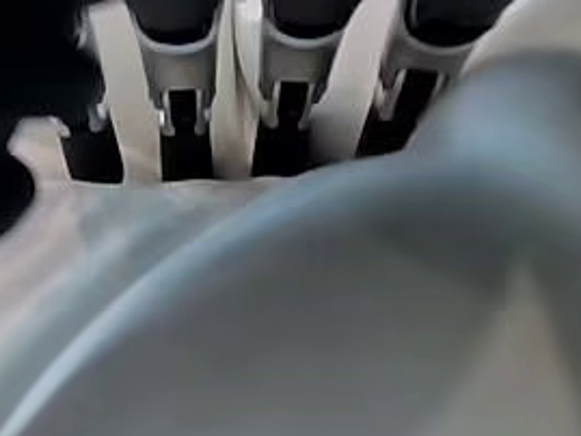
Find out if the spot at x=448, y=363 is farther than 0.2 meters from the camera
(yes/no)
no
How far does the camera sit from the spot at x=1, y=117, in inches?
about 1.9 inches
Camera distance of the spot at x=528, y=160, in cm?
about 11.6 centimeters
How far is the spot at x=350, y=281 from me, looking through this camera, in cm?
about 9.8 centimeters
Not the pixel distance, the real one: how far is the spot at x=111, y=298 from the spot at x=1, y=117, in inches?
about 2.7 inches
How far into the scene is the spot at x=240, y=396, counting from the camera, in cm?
about 7.8 centimeters
